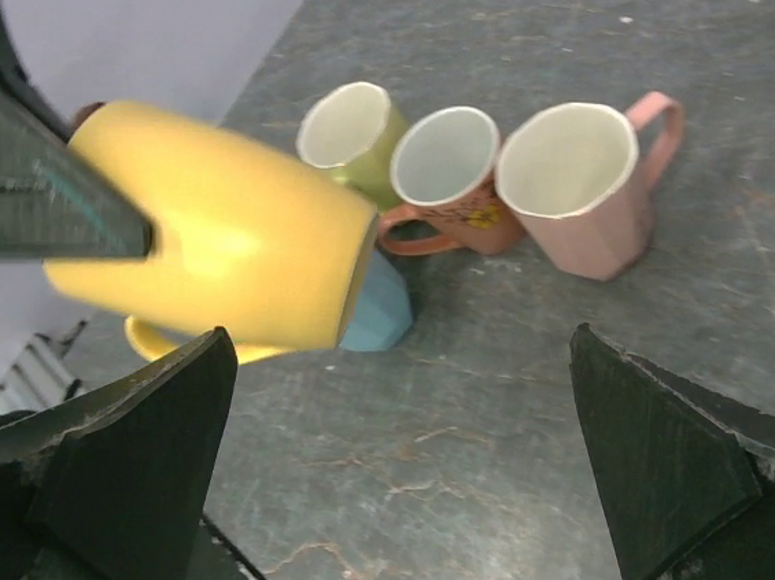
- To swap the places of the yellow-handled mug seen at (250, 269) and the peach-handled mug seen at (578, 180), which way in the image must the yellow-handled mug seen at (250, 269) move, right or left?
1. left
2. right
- 2
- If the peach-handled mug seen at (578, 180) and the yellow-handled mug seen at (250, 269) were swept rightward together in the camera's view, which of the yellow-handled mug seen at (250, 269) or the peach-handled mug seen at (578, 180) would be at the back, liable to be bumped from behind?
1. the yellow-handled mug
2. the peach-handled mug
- 1
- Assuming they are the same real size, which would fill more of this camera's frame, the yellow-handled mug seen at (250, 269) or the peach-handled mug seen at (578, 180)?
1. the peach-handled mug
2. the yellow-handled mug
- 2
